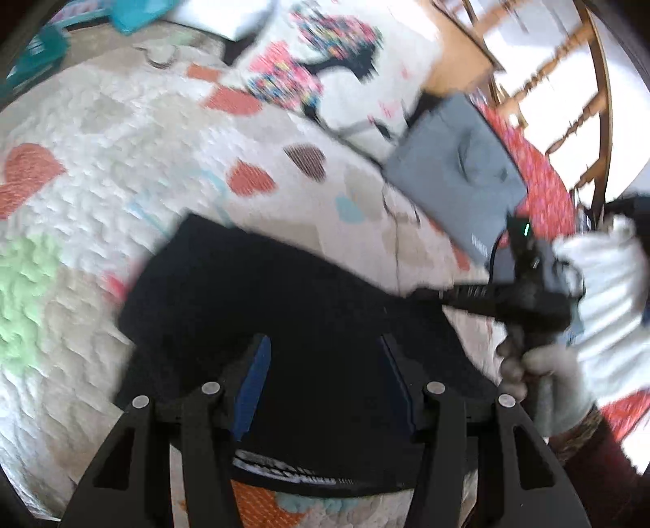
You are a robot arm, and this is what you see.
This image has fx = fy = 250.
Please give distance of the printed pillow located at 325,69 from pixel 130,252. I get 40.9 cm.
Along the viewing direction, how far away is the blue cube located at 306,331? I can't see the blue cube here.
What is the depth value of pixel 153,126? Somewhere near 20.1 cm.
